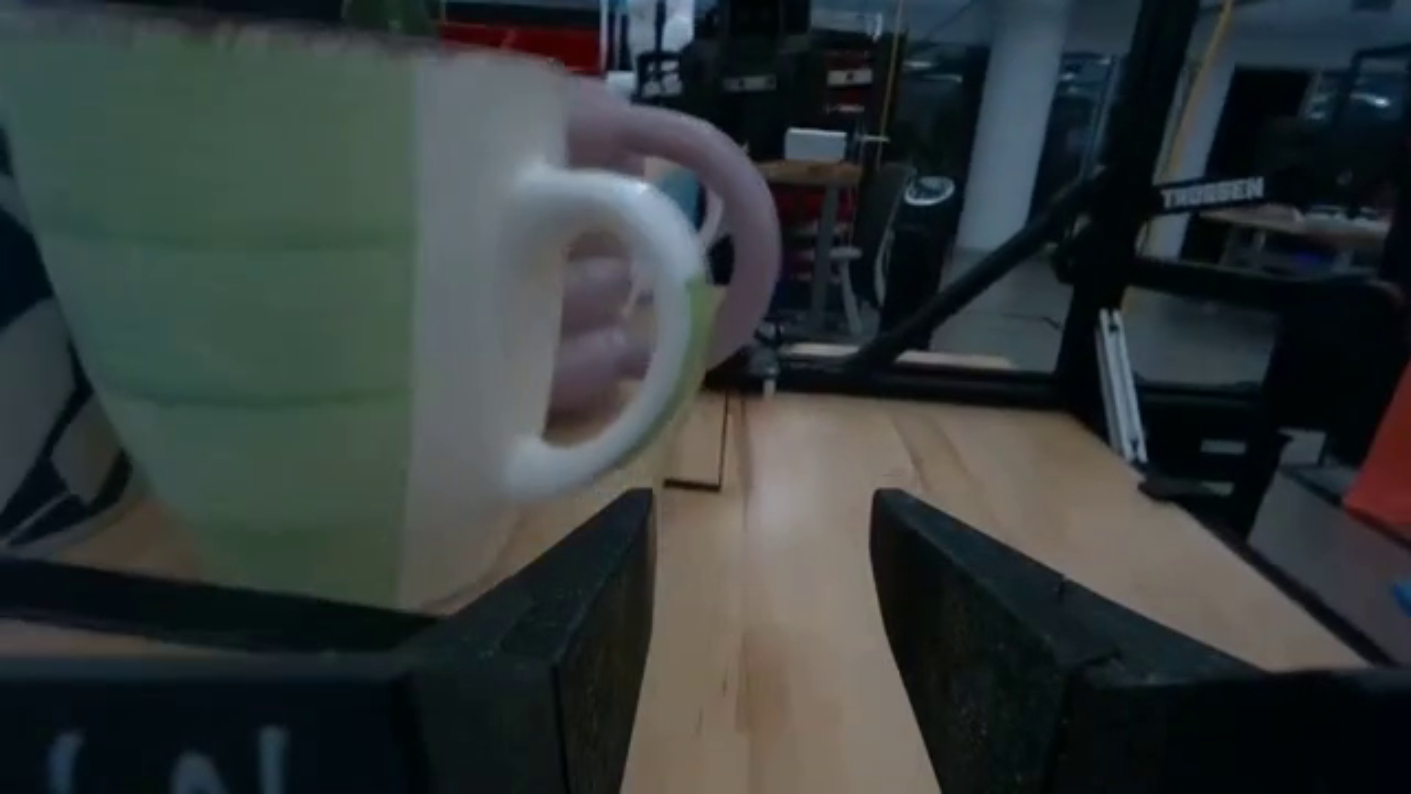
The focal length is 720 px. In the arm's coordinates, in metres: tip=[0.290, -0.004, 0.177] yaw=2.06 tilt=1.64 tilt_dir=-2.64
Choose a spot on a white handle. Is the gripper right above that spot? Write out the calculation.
White handle: pixel (680, 270)
Going straight down, the gripper lands: below the image
Error right in the image ≈ -0.018 m
Error up in the image ≈ 0.015 m
Image right, in the arm's axes = (cos(yaw), sin(yaw)) = (cos(2.06), sin(2.06)) = (-0.470, 0.883)
Image up, in the arm's axes = (-sin(yaw), cos(yaw)) = (-0.883, -0.470)
Move = error right * image right + error up * image up = -0.018 * (-0.470, 0.883) + 0.015 * (-0.883, -0.470) = (-0.005, -0.023) m
Target = tip + move = (0.290, -0.004) + (-0.005, -0.023) = (0.285, -0.027) m
Distance to move = sqrt((-0.005)^2 + (-0.023)^2) = 0.024 m
Lined up (within 0.02 m)? 0.024 >= 0.02, so no
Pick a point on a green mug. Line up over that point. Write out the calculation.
Green mug: pixel (243, 331)
Going straight down, the gripper lands: below the image
Error right in the image ≈ -0.080 m
Error up in the image ≈ 0.002 m
Image right, in the arm's axes = (cos(yaw), sin(yaw)) = (cos(2.06), sin(2.06)) = (-0.470, 0.883)
Image up, in the arm's axes = (-sin(yaw), cos(yaw)) = (-0.883, -0.470)
Move = error right * image right + error up * image up = -0.080 * (-0.470, 0.883) + 0.002 * (-0.883, -0.470) = (0.036, -0.072) m
Target = tip + move = (0.290, -0.004) + (0.036, -0.072) = (0.326, -0.076) m
Distance to move = sqrt(0.036^2 + (-0.072)^2) = 0.080 m
Already lined up (within 0.02 m)? 0.080 >= 0.02, so no
